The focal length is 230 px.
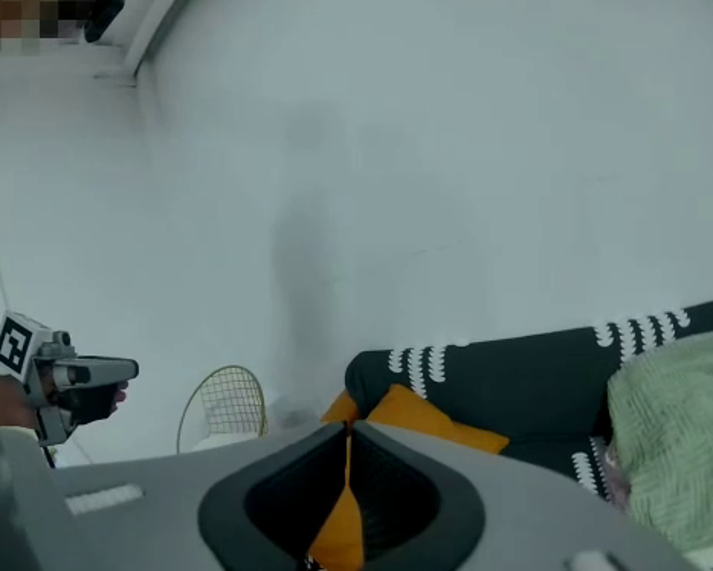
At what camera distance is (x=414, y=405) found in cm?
64.1

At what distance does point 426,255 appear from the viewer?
0.678 meters

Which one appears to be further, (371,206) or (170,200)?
(170,200)

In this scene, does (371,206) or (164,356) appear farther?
(164,356)

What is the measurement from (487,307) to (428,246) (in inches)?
10.08

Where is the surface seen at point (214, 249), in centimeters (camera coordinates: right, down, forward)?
(-66.3, -18.1, 99.1)

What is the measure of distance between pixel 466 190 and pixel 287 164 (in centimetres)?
58.2

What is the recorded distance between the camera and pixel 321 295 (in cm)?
86.0

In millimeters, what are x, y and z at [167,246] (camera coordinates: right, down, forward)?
(-1056, -245, 1088)

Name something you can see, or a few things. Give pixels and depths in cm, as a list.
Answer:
- orange pillow (425, 419): 59.4 cm

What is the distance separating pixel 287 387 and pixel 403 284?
76.9 centimetres

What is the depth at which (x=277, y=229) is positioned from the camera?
850 millimetres

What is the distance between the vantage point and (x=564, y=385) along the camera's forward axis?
0.501 m

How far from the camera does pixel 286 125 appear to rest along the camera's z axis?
711 mm

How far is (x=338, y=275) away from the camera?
81.5 centimetres

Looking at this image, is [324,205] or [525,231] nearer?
[525,231]

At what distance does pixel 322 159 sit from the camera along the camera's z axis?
0.704 metres

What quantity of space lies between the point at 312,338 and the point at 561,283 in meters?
0.882
